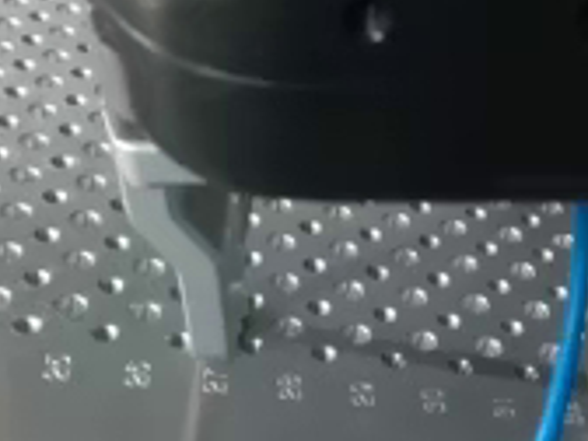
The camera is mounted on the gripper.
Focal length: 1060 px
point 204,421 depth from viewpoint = 26.5 cm
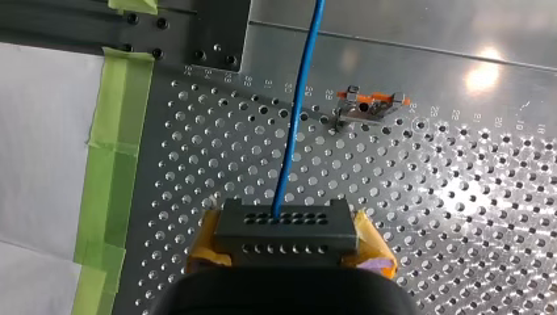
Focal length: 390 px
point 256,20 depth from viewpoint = 38.3 cm
